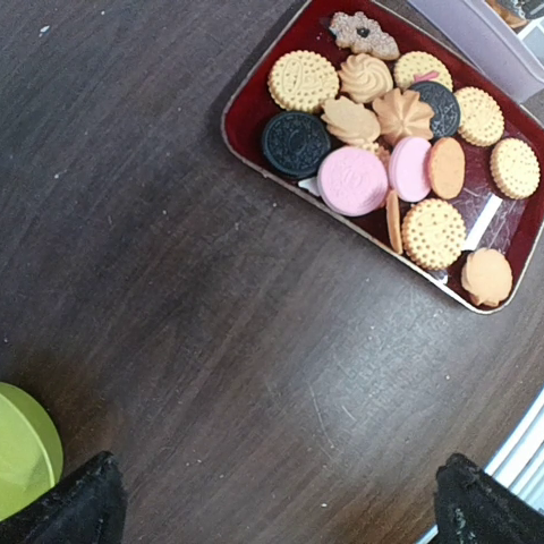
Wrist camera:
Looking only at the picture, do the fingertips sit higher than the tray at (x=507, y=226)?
no

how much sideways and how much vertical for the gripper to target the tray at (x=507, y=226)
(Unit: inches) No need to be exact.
right by 7, then up by 1

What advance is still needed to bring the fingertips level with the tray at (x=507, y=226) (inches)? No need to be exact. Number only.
8

